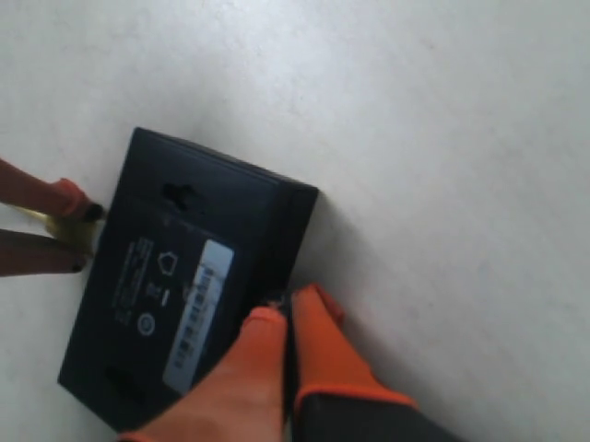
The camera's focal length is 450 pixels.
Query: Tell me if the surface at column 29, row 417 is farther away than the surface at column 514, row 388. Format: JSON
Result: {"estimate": true}
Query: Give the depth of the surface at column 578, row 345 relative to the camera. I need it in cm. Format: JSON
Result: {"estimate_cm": 10.2}
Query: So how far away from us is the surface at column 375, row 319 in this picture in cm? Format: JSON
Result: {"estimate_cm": 12.3}
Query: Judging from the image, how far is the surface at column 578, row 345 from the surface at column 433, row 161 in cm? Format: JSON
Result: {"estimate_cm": 5.3}
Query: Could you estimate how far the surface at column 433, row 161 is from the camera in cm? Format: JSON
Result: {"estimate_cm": 11.9}
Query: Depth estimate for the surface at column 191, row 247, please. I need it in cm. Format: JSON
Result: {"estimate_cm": 11.3}
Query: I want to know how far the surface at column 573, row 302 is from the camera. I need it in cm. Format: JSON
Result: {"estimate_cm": 10.3}
